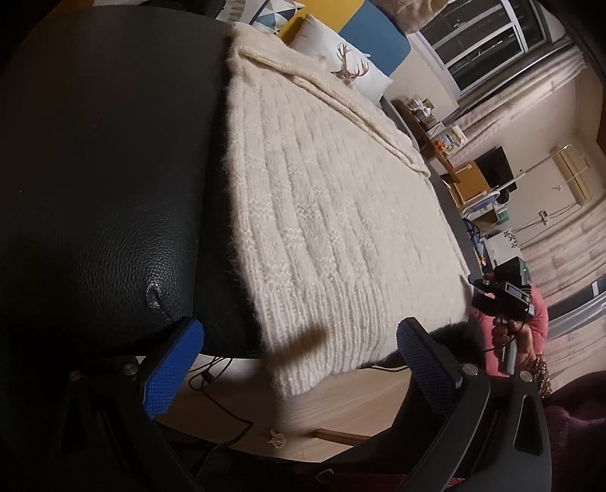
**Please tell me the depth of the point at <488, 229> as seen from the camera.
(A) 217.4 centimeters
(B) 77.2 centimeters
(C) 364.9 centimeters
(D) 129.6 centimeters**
A

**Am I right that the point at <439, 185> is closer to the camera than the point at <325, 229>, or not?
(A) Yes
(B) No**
B

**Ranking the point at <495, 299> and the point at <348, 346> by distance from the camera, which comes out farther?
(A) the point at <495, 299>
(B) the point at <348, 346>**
A

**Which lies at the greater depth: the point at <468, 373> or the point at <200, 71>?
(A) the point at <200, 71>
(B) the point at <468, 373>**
A

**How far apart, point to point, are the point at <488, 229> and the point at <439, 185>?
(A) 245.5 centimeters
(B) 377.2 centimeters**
A

